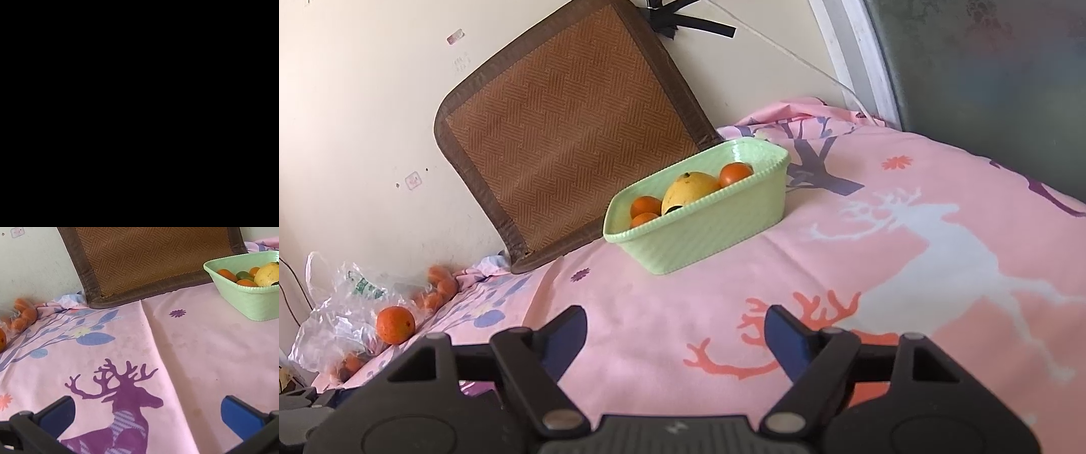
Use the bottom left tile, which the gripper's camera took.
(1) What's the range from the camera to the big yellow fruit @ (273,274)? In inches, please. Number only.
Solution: 10.5
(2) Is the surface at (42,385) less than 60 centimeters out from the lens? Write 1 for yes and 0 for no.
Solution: 1
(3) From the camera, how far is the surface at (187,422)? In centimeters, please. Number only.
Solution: 18.2
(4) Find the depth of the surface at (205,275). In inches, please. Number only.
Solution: 17.7
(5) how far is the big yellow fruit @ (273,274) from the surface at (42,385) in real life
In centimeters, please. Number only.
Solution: 33.7
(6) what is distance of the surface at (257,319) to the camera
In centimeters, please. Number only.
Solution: 27.4
